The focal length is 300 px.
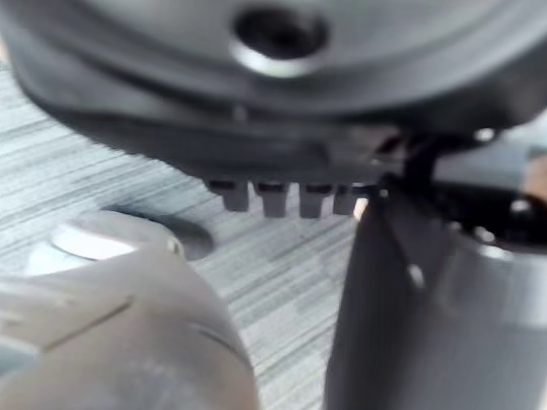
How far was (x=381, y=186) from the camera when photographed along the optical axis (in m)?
0.062

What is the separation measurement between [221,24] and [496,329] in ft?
0.185

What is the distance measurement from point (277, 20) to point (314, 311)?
596mm

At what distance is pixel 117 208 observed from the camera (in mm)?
522

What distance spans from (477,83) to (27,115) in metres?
0.628

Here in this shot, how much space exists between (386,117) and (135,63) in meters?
0.038

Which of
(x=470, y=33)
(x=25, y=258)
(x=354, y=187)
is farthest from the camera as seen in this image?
(x=25, y=258)

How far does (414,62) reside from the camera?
42 mm

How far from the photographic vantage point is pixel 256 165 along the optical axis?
0.064 meters

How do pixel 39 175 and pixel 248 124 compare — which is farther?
pixel 39 175

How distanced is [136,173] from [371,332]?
0.544 metres

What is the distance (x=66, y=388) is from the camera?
114 mm

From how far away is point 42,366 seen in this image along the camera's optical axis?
0.118 metres

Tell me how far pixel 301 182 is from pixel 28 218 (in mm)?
561

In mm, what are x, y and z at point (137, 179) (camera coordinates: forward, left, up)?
(533, 222, 41)

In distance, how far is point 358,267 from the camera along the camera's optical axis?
6.1 cm

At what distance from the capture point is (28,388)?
108 millimetres

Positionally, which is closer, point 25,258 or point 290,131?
point 290,131

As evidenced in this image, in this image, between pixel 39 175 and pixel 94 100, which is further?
pixel 39 175

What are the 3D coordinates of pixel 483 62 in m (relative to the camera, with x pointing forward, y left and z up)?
(0.040, -0.029, 0.020)

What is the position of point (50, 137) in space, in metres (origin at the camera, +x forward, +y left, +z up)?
(0.514, 0.341, 0.102)

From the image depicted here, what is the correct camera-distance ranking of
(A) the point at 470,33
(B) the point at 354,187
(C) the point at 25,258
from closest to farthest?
(A) the point at 470,33 → (B) the point at 354,187 → (C) the point at 25,258

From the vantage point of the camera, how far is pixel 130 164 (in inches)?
21.01
